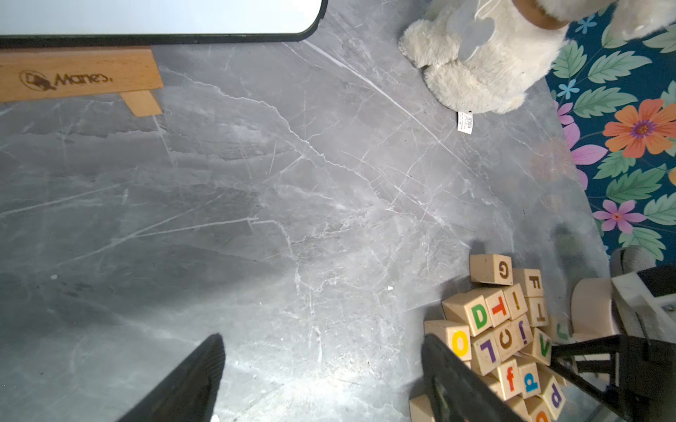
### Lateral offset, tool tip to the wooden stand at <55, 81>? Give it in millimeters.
145 millimeters left or so.

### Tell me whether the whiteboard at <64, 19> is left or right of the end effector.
Left.

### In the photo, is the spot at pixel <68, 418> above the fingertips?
No.

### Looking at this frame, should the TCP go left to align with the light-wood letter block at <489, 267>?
no

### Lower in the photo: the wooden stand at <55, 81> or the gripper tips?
The gripper tips are lower in the photo.

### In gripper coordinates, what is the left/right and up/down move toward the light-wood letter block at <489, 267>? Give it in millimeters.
Shift 180 millimeters right and 81 millimeters down.

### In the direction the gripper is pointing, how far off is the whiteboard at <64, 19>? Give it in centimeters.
Still 9.3 centimeters.

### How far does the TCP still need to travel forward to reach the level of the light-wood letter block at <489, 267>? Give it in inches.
5.7 inches from the fingertips.

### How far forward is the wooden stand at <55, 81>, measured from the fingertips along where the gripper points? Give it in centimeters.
Approximately 8.0 centimeters.

